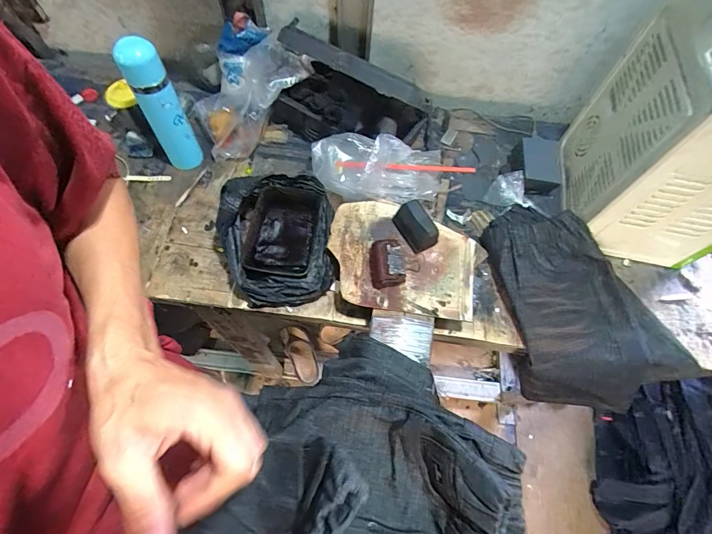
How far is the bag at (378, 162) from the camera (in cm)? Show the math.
Opposite edges: (312, 170), (439, 174)
Real span ~ 22.5 cm
Span in pixels = sqrt((439 - 312)**2 + (174 - 170)**2) = 127 px
Focal length ~ 360 px
Distance = focal length * real span / span in pixels = 360 * 22.5 / 127 = 63.8 cm
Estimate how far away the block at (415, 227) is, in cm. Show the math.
Opposite edges: (401, 204), (431, 247)
Real span ~ 8.5 cm
Span in pixels = sqrt((431 - 401)**2 + (247 - 204)**2) = 52 px
Distance = focal length * real span / span in pixels = 360 * 8.5 / 52 = 58.8 cm
